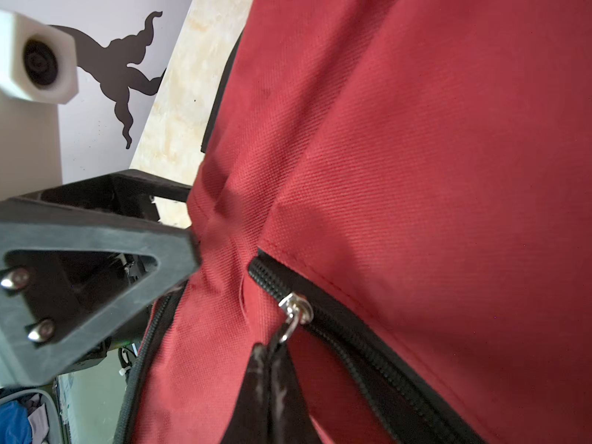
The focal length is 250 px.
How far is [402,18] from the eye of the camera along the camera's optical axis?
86 mm

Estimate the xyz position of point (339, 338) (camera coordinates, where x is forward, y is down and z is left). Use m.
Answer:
(0.100, 0.042, -0.016)

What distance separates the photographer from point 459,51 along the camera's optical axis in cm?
8.4

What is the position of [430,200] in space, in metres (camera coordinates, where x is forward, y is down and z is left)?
(0.086, -0.007, -0.043)

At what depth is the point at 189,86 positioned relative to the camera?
36.7 centimetres

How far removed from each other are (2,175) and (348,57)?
0.491 feet

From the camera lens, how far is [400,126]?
3.44 inches

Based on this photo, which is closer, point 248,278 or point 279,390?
point 279,390

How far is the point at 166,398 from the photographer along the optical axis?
4.91 inches

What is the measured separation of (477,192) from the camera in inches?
3.28

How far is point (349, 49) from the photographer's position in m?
0.092

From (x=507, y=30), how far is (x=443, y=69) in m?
0.018

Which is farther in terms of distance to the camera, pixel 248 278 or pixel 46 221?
pixel 248 278

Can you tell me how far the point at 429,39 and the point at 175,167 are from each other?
373 mm

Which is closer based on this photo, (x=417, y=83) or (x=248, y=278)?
(x=417, y=83)

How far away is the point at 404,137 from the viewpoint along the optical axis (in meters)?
0.087

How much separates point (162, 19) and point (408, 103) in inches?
19.79
